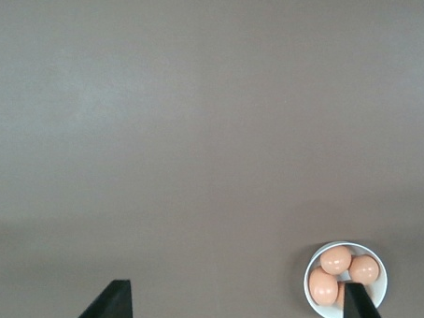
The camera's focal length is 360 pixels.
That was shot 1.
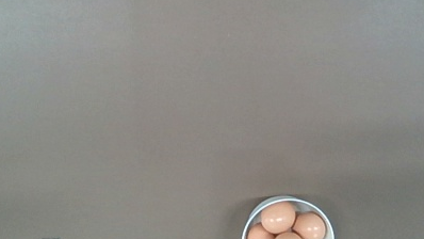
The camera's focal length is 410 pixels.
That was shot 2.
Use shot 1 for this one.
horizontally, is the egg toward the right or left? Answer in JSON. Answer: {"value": "right"}
